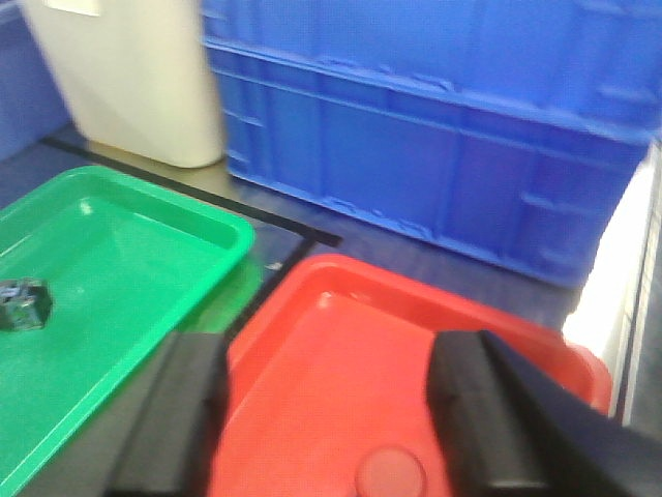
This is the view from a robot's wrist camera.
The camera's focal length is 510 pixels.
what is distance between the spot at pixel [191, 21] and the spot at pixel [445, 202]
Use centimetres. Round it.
Approximately 31 cm
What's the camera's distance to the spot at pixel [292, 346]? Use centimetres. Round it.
Approximately 43 cm
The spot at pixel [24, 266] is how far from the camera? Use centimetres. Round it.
Approximately 51 cm
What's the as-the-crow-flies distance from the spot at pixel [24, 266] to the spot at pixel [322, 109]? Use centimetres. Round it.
Approximately 33 cm
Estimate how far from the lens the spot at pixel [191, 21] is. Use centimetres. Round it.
Approximately 51 cm
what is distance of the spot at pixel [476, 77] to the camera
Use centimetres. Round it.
Approximately 40 cm
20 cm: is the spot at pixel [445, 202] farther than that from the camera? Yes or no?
Yes
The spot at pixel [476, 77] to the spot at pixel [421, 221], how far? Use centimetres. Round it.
Approximately 16 cm
